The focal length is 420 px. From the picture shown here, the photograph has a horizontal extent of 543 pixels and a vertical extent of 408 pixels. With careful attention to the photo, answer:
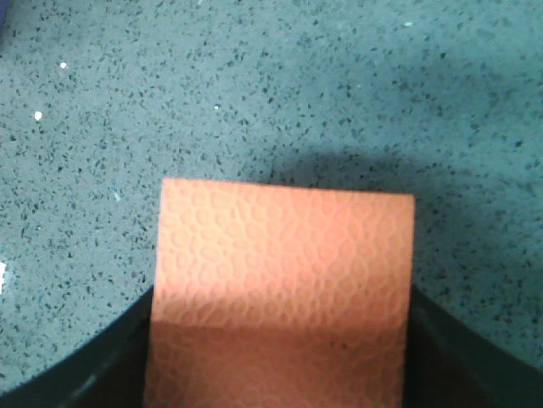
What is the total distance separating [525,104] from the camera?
0.165 metres

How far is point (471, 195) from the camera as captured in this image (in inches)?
6.49

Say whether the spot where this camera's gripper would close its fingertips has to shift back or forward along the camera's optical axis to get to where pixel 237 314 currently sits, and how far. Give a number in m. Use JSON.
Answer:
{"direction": "back", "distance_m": 0.022}

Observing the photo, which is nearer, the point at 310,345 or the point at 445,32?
the point at 310,345

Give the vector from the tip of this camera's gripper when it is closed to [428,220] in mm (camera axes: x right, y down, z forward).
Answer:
(60, -21, 50)

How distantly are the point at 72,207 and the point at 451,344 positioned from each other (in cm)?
17.3

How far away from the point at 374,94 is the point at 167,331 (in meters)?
0.129

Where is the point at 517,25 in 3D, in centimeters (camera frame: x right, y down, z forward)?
(9.9, -6.7, 16.8)

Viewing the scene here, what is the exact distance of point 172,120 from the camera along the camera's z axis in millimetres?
190

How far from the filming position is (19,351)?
0.193m

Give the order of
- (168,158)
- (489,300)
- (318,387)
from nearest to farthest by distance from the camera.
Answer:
1. (318,387)
2. (489,300)
3. (168,158)

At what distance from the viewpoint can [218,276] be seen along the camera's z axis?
0.096 meters

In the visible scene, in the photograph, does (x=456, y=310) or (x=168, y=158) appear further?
(x=168, y=158)

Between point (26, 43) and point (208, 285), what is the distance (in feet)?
0.593

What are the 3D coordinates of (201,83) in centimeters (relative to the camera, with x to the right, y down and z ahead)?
(-3.0, -5.0, 19.0)

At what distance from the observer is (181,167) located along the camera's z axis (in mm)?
188

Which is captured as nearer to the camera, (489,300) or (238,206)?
(238,206)

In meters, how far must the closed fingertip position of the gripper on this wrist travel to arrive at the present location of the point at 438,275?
0.079

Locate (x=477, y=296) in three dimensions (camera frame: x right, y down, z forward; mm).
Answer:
(80, 39, 161)

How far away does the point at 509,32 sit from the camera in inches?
6.63

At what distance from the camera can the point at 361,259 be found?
3.81 inches

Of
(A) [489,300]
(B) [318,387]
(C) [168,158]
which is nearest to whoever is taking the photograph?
(B) [318,387]

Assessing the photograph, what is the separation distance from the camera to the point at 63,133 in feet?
0.655

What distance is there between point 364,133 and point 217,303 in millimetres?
107

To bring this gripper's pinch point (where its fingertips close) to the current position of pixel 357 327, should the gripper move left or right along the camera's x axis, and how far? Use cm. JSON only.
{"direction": "right", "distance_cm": 1.7}

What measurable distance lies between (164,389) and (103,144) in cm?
14.8
